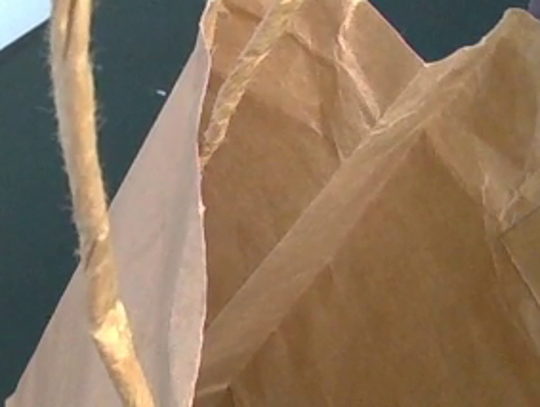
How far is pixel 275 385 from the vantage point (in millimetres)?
353

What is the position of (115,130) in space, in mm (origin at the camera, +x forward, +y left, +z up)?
(608, 126, 59)

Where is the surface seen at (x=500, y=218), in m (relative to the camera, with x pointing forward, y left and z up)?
(0.236, -0.069, -0.005)

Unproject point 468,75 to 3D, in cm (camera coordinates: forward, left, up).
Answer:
(22.7, -5.6, 3.6)

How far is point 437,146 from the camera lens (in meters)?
0.248

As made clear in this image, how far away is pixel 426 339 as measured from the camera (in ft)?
0.895

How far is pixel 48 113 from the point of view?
622 millimetres

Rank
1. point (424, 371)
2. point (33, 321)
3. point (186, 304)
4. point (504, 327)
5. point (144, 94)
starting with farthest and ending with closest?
point (144, 94), point (33, 321), point (424, 371), point (504, 327), point (186, 304)

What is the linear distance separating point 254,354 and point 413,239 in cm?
12.4

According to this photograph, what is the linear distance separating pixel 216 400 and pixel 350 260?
0.134 m

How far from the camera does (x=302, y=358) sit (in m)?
0.335

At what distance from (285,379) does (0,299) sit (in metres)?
0.244

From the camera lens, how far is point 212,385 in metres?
0.378

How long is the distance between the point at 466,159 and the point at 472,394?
0.077 m

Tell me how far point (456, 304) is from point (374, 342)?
0.154ft

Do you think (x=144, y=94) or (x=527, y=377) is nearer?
(x=527, y=377)

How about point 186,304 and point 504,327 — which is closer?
point 186,304

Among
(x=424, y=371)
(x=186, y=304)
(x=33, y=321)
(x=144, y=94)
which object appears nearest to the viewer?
(x=186, y=304)

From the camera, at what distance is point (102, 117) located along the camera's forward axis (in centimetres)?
61.8

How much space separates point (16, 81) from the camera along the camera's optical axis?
65.0 centimetres

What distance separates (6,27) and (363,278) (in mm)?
520

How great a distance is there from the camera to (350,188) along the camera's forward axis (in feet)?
0.855

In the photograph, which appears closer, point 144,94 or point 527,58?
point 527,58
